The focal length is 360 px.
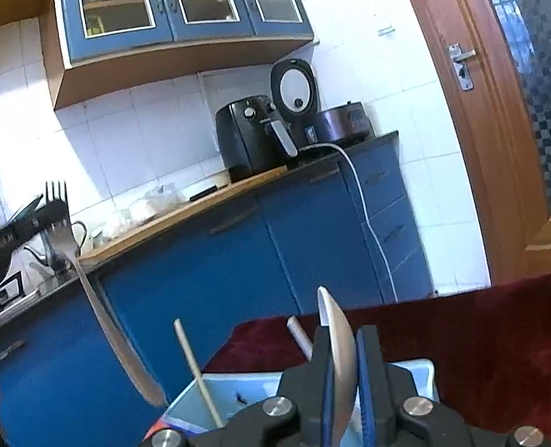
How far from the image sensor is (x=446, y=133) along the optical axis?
4.189 ft

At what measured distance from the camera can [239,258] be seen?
91.0 centimetres

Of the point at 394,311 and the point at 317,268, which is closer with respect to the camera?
the point at 394,311

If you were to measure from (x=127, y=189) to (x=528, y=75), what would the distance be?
146.3 cm

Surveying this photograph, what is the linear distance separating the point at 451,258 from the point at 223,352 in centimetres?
126.2

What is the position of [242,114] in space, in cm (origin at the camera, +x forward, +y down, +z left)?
(120.9, -37.2, 12.1)

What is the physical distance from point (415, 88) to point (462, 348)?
123.4 centimetres

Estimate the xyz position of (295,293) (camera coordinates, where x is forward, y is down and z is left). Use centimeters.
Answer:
(102.1, 20.0, -5.6)

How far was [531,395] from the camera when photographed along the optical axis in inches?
8.58

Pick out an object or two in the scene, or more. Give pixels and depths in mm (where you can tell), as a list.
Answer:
- light blue holder (223, 395): 270 mm
- white spoon (338, 366): 96 mm
- red patterned cloth (548, 366): 235 mm
- chopstick (197, 375): 273 mm
- fork (108, 325)

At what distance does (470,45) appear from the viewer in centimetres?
104.9

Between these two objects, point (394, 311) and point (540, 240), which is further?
point (540, 240)

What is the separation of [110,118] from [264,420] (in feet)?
4.471

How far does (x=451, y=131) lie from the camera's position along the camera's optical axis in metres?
1.257

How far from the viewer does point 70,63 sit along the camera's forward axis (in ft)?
2.773

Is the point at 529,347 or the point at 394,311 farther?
the point at 394,311

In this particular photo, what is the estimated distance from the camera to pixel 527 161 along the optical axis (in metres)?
1.061

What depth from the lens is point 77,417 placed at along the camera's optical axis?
59.4 centimetres
